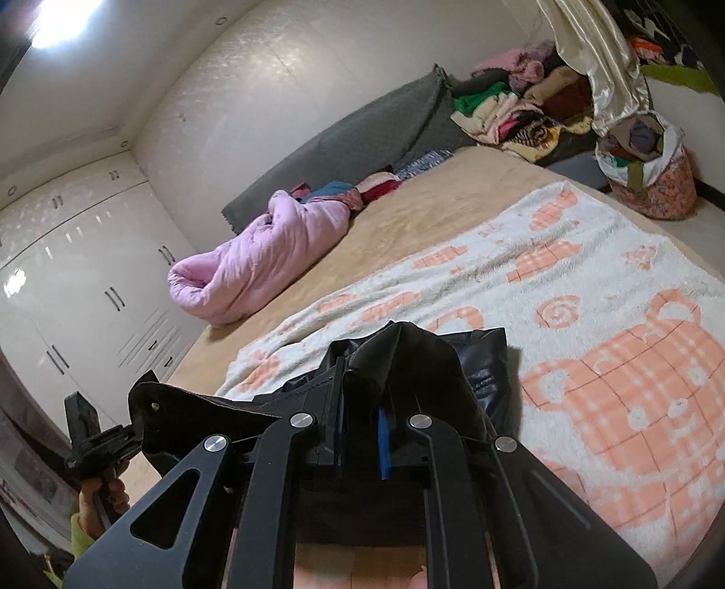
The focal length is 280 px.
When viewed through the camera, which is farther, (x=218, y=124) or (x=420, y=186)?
(x=218, y=124)

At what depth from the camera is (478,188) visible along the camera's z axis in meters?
0.845

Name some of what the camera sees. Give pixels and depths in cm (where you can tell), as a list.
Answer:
- floral bag [653, 181]
- garment [480, 357]: 29.5 cm

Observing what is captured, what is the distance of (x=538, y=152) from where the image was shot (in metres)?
1.060

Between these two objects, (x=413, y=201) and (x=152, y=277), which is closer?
(x=413, y=201)

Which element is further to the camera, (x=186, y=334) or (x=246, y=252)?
(x=186, y=334)

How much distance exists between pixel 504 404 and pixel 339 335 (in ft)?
1.273

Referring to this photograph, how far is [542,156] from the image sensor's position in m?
1.057

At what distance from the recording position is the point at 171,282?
1.099 m

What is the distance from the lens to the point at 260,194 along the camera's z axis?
6.967 ft

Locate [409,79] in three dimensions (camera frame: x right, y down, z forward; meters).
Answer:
(0.363, -1.641, 1.586)

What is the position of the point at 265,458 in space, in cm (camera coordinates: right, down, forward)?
(-2.5, 4.2, 6.1)

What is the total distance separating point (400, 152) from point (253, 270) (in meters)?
1.327

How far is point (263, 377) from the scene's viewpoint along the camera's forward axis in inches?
23.95

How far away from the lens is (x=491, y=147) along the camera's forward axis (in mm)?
1301

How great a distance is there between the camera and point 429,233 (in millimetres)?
764

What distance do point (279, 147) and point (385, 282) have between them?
1992 mm

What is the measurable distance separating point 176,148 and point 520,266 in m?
3.070
